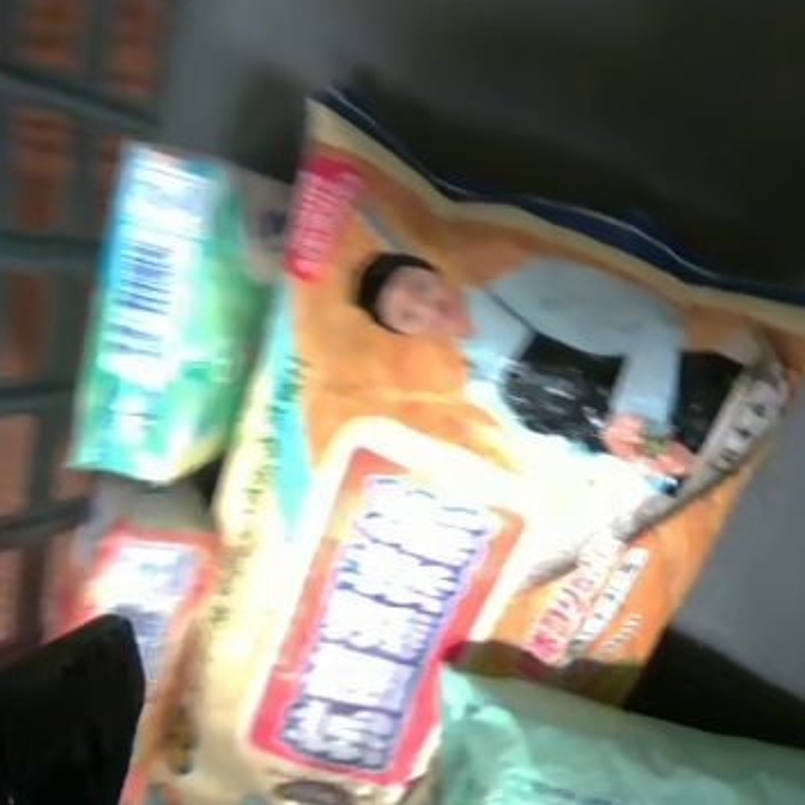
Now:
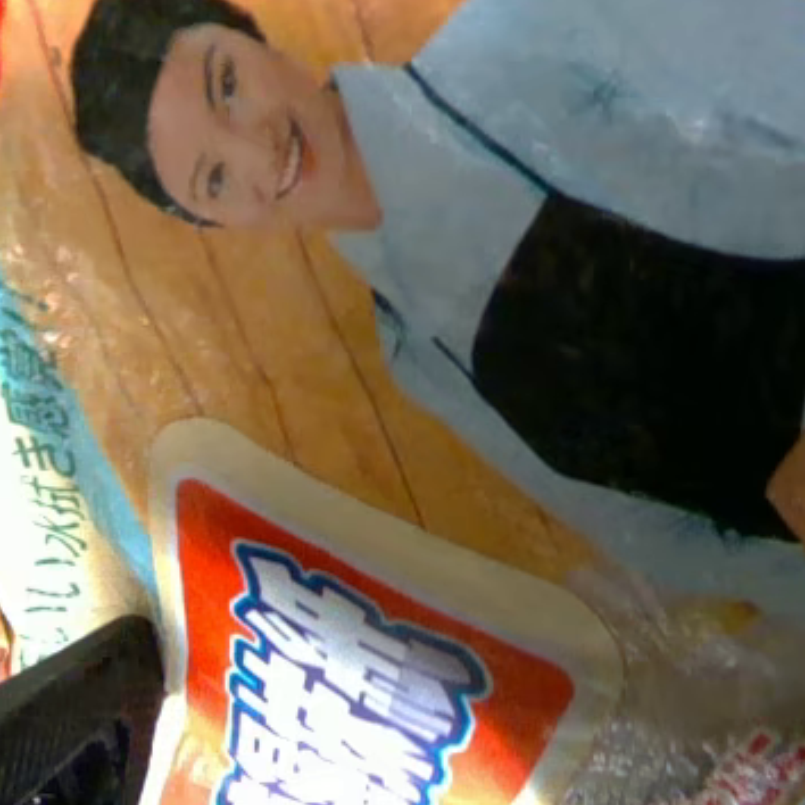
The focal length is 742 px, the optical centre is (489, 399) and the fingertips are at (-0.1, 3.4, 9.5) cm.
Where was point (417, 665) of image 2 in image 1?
[458, 524]
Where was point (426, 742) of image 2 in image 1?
[458, 566]
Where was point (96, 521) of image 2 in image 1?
[286, 469]
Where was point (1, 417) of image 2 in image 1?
[262, 418]
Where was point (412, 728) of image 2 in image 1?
[444, 564]
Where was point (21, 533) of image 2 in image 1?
[247, 476]
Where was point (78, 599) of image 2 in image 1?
[260, 509]
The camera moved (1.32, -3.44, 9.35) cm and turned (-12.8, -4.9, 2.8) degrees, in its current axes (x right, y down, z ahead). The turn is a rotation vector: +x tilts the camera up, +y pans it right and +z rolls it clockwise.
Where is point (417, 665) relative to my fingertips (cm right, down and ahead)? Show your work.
Same point in image 1: (458, 524)
Lens distortion: small
Corrected for the turn = (458, 524) rotated by (12.8, 4.9, -2.8) degrees = (524, 357)
Parallax in y = 357 − 665 = -308 px
Pixels from centre = 357 − 399 = -42 px
Depth = (focal length × move down − pixels from centre × move ahead) ÷ parallax = (742 × (-3.44) − (-42) × 9.35) ÷ (-308) = (-2552.48 − (-392.7)) ÷ (-308) = -2159.78 ÷ (-308) = 7.0 cm
Right of the camera = (x − centre x) × depth ÷ focal length = (417 − 489) × 7.0 ÷ 742 = -0.7 cm
Down from the camera = (y − centre y) × depth ÷ focal length = (665 − 399) × 7.0 ÷ 742 = 2.5 cm
From the fingertips = (right, down, depth) − fingertips = (-0.7, 2.5, 7.0) − (-0.1, 3.4, 9.5) = (-0.6, -0.9, -2.5) cm
If I closed now, would that point be between the fingertips? no
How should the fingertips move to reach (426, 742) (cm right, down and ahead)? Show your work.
Same point in image 1: (458, 566)
Lens distortion: small
Corrected for the turn = (458, 566) rotated by (12.8, 4.9, -2.8) degrees = (526, 397)
Parallax in y = 397 − 742 = -345 px
Pixels from centre = 397 − 399 = -2 px
Depth = (focal length × move down − pixels from centre × move ahead) ÷ parallax = (742 × (-3.44) − (-2) × 9.35) ÷ (-345) = (-2552.48 − (-18.7)) ÷ (-345) = -2533.78 ÷ (-345) = 7.3 cm
Right of the camera = (x − centre x) × depth ÷ focal length = (426 − 489) × 7.3 ÷ 742 = -0.6 cm
Down from the camera = (y − centre y) × depth ÷ focal length = (742 − 399) × 7.3 ÷ 742 = 3.4 cm
From the fingertips = (right, down, depth) − fingertips = (-0.6, 3.4, 7.3) − (-0.1, 3.4, 9.5) = (-0.5, 0.0, -2.2) cm
If I closed now, would that point be between the fingertips? yes
